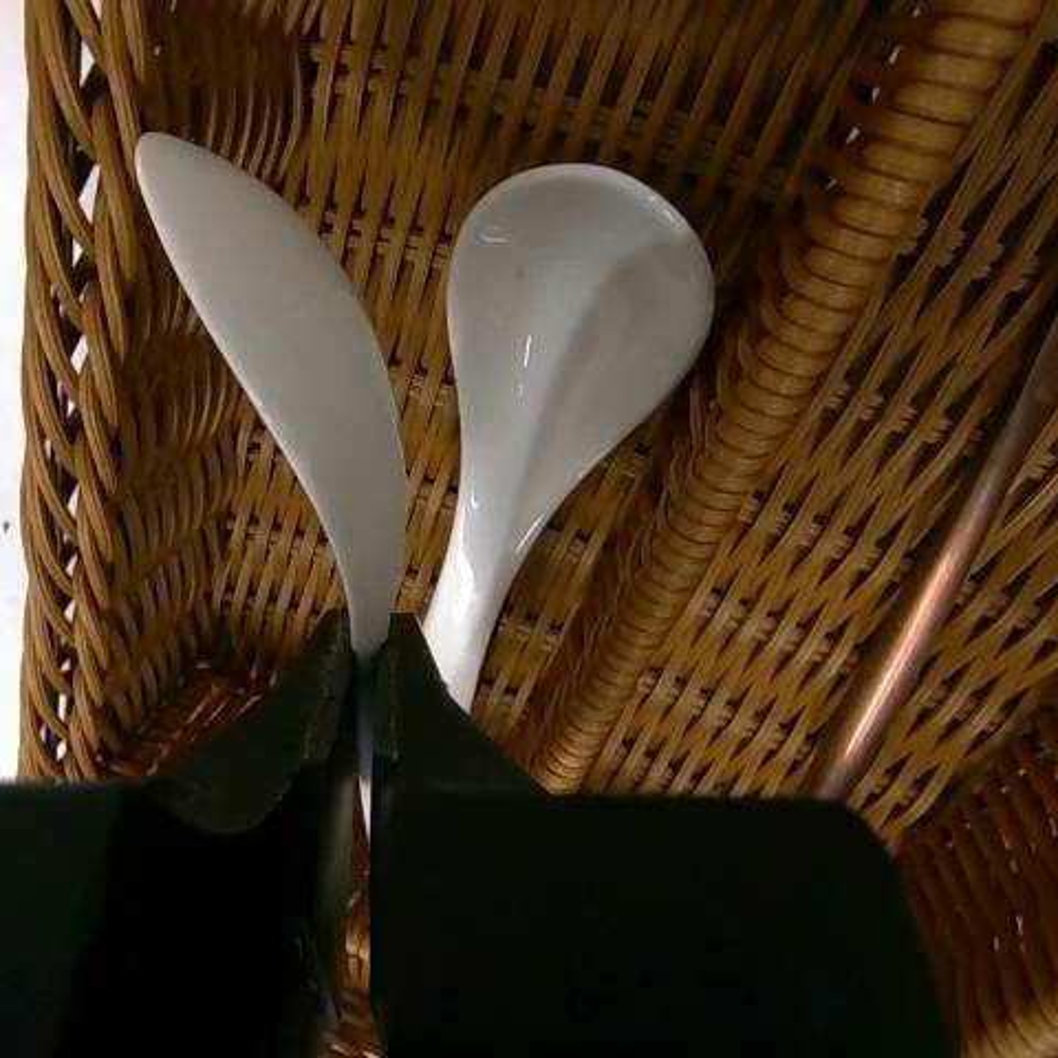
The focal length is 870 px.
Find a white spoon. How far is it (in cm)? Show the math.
Position in the image: (278, 303)
Edges: (203, 150), (398, 562)
Apparent span = sqrt((398 - 203)^2 + (562 - 150)^2) = 456 px
Real span ≈ 5.9 cm
Depth = focal length * real span / apparent span = 870 * 5.9 / 456 = 11.3 cm
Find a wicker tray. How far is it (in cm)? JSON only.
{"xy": [876, 164], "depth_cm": 8.7}
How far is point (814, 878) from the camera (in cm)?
3.1
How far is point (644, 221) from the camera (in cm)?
12.1
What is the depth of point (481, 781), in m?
0.08
